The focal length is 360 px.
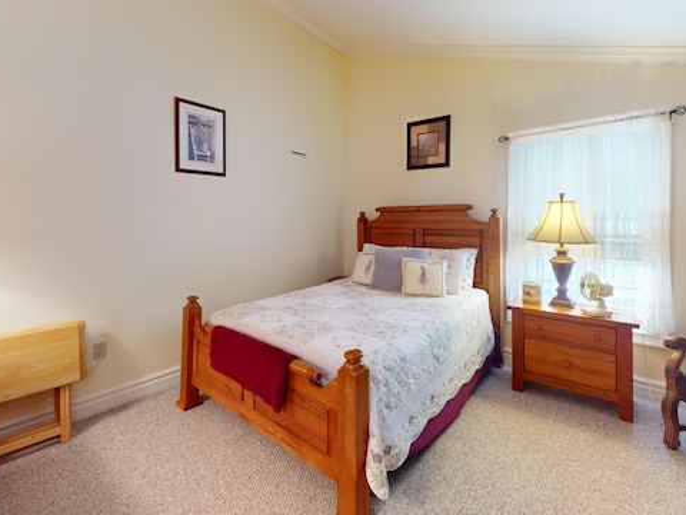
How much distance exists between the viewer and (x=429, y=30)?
3007mm

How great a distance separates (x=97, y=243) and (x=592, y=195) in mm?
3344

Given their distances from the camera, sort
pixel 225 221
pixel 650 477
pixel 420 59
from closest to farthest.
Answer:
pixel 650 477 < pixel 225 221 < pixel 420 59

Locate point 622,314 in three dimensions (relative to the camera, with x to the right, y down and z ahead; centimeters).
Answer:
(179, 36, 240)

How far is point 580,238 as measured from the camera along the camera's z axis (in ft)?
7.97

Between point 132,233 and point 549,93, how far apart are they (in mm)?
3187

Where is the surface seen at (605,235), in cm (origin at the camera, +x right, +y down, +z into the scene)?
(185, -16, 264)

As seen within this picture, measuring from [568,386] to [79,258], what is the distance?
10.4 ft

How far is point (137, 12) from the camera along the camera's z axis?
232cm

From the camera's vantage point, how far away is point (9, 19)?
72.1 inches

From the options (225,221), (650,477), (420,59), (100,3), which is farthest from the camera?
(420,59)

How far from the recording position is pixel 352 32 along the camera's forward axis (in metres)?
3.47

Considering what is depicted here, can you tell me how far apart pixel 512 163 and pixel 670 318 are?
1471 mm

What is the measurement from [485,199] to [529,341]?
1.23 meters

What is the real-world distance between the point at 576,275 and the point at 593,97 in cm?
127

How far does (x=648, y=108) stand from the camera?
97.2 inches

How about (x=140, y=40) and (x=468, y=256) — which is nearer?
(x=140, y=40)

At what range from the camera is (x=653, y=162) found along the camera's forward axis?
242 centimetres

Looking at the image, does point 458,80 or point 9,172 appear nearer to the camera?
point 9,172

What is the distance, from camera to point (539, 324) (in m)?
2.50

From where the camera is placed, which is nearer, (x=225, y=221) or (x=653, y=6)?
(x=653, y=6)

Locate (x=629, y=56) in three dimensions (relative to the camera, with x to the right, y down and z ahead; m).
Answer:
(1.91, -1.34, 2.50)

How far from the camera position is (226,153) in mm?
2857
